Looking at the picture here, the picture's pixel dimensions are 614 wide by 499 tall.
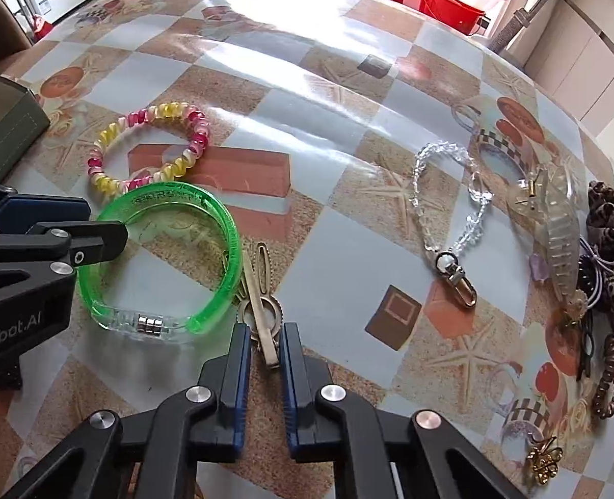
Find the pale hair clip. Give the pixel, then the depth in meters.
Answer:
[263, 314], 0.129 meters

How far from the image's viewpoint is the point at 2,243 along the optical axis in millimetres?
58

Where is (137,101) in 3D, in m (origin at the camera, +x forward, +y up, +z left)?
(0.171, 0.101, 0.110)

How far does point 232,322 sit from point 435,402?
0.102m

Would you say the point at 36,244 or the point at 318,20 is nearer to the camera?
the point at 36,244

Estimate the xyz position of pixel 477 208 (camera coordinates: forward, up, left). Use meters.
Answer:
(0.168, 0.025, -0.103)

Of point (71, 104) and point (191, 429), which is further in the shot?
point (71, 104)

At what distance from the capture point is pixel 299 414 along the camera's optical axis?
2.74 inches

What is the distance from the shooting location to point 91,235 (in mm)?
106

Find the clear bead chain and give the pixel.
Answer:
[449,202]

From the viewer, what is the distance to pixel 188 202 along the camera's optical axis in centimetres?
14.3

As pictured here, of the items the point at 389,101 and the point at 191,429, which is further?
the point at 389,101

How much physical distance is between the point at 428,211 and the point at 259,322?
10.6 cm

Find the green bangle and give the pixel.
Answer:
[163,259]

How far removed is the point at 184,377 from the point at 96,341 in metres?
0.046

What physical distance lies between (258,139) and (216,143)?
2.4cm

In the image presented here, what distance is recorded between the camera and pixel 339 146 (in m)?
0.170

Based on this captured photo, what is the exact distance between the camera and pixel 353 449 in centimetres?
5.6

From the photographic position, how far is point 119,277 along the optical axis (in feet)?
0.420

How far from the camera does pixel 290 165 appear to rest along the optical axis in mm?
162

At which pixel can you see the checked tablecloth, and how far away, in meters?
(322, 121), 0.176 meters
